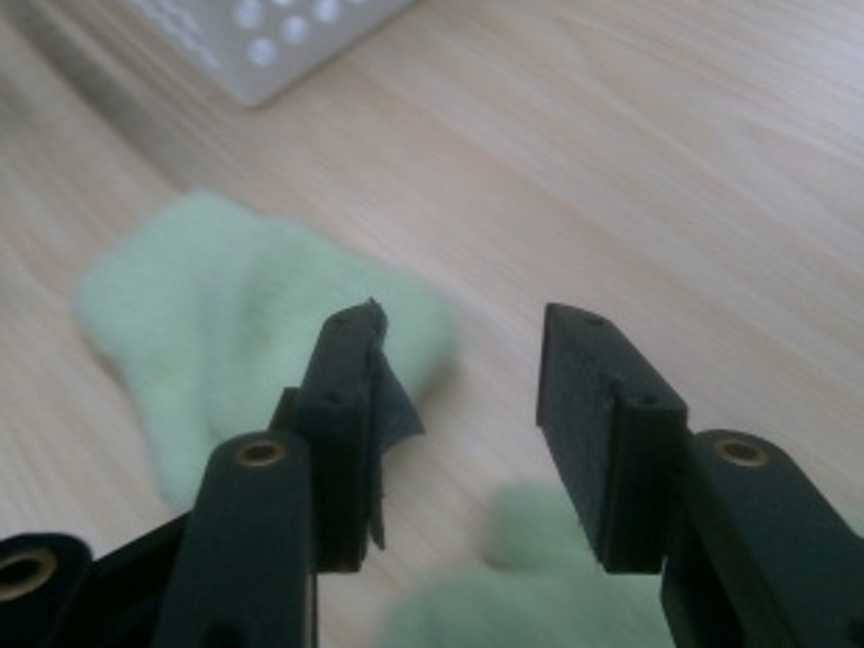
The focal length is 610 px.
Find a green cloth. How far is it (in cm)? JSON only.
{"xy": [178, 304], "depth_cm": 19.3}
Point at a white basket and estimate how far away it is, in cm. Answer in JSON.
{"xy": [259, 26], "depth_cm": 21.0}
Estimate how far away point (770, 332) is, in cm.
16.9
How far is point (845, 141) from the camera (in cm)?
19.7
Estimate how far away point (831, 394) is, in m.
0.16
